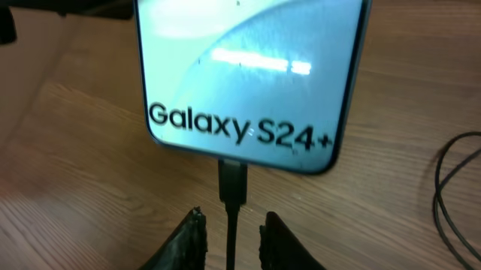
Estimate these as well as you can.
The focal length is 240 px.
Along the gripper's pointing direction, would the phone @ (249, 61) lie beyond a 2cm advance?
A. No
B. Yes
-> A. No
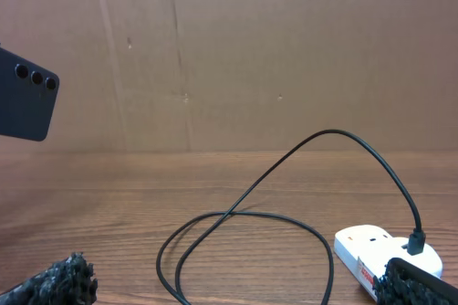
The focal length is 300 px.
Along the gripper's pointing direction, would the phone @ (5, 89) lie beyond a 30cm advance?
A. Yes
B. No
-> B. No
